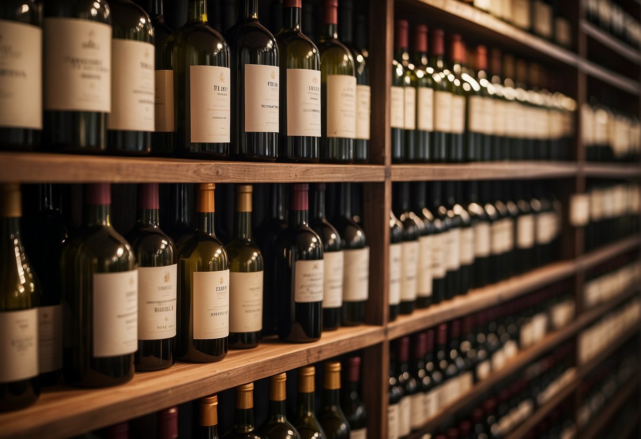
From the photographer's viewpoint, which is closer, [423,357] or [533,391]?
[423,357]

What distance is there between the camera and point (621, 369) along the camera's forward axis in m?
3.65

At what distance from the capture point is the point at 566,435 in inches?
107

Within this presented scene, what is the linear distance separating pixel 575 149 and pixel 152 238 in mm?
2113

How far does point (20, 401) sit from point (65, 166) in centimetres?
34

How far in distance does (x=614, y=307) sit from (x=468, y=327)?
1885 mm

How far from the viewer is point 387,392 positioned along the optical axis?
1.60 m

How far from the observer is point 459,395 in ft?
6.43

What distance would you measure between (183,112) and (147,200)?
6.7 inches

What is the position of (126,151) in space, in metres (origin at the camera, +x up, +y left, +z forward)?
(0.11, 0.30, 0.98)

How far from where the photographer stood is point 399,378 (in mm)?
1770

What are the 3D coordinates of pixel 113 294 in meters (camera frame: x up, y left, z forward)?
(-0.12, 0.32, 0.96)

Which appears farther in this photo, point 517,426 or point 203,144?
point 517,426

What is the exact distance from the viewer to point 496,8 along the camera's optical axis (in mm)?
2086

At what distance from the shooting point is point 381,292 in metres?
1.56

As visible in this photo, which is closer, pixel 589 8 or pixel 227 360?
pixel 227 360

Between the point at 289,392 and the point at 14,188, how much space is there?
996mm

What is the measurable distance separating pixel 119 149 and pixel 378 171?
0.68m

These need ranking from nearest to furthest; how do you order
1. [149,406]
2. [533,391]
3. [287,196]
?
[149,406], [287,196], [533,391]

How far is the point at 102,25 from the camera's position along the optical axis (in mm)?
911

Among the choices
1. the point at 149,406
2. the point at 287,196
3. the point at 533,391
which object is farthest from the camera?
the point at 533,391

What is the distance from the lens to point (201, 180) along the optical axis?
1042 millimetres

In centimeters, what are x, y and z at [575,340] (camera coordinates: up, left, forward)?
(-55, -116, 284)
